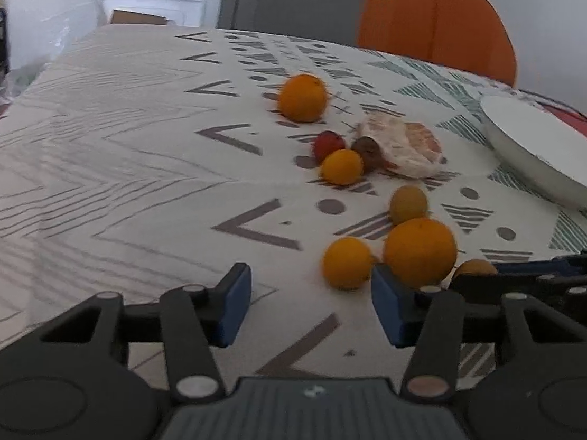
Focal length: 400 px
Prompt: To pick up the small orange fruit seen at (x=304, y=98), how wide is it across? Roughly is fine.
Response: 40 mm

